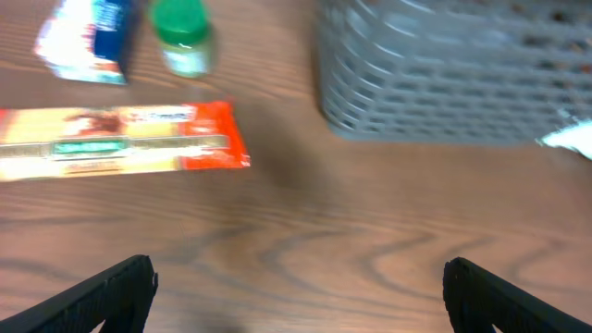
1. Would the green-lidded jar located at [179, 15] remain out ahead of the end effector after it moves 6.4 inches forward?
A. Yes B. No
A
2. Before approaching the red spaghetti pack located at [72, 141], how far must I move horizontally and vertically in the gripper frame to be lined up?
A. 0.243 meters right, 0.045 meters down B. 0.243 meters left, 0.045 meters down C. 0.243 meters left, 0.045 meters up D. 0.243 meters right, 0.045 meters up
B
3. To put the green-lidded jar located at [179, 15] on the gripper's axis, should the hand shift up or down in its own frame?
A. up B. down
A
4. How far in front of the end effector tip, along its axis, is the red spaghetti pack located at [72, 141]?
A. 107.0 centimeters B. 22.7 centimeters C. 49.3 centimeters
B
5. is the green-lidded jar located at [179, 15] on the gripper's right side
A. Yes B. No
B
